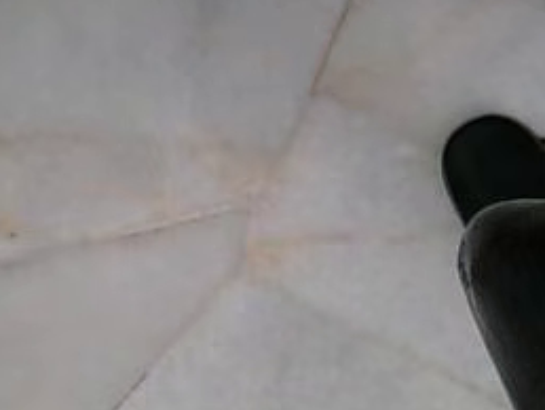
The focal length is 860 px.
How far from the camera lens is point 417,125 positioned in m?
0.620

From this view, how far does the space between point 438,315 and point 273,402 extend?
0.462 feet

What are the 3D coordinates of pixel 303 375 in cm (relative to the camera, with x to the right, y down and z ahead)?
(2.1, 12.9, 65.2)

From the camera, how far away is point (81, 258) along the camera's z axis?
0.678 metres

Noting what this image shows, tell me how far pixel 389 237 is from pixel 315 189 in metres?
0.063

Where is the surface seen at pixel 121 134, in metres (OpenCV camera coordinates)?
(-0.120, -0.055, 0.660)

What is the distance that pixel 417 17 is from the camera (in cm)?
61.3

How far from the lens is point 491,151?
592 mm

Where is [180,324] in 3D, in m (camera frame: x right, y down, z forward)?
(-0.074, 0.095, 0.667)

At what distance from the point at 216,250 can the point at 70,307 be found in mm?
135

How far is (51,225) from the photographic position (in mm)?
681

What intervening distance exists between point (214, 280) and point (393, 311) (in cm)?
13.5

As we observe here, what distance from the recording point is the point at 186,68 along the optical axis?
64.5 cm

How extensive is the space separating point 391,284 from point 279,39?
0.643 ft

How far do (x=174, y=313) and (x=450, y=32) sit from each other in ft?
0.957

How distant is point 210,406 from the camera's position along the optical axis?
0.669 meters

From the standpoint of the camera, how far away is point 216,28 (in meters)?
0.638

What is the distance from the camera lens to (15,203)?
0.686 metres
